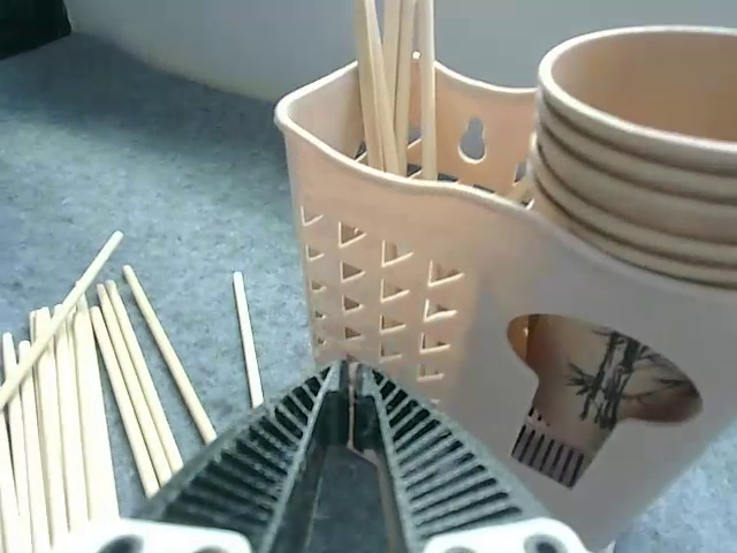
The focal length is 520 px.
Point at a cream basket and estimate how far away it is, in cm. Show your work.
Position in the image: (423, 270)
Edge pixels: (293, 93), (674, 476)
Apparent size = √((674 - 293)² + (476 - 93)²) = 540 px
Physical size ≈ 15.5 cm
Distance = focal length · physical size / apparent size = 520 · 15.5 / 540 = 14.9 cm
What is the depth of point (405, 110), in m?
0.19
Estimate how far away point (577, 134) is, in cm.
10.6
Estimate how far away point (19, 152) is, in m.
0.42
